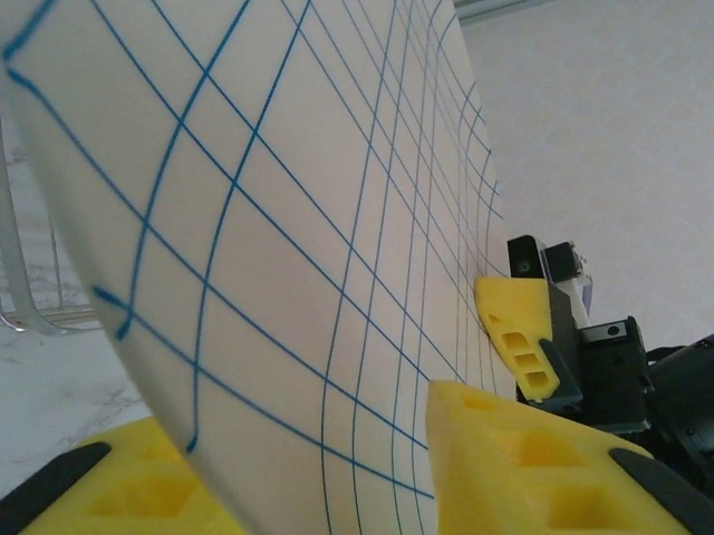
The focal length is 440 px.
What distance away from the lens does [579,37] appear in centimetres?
60.3

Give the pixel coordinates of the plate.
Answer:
(279, 223)

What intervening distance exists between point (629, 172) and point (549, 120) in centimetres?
12.8

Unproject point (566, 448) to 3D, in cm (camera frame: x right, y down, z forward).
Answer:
(3.2, 2.8, 6.6)

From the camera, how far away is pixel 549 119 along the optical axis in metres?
0.617

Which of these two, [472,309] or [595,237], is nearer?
[472,309]

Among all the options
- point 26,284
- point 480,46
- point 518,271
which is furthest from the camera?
point 480,46

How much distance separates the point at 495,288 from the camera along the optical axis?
0.653ft

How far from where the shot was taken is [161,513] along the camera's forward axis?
0.061 metres

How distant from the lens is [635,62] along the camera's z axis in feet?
1.915

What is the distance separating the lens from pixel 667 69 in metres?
0.573

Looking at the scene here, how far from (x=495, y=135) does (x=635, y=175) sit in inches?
7.62

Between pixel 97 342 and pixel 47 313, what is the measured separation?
53 millimetres

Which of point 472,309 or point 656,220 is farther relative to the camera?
point 656,220

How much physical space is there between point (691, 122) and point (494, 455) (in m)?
0.689

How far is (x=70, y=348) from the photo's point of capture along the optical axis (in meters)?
0.352

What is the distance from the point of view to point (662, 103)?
22.64 inches

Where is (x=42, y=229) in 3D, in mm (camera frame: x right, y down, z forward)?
(-248, -29, 343)
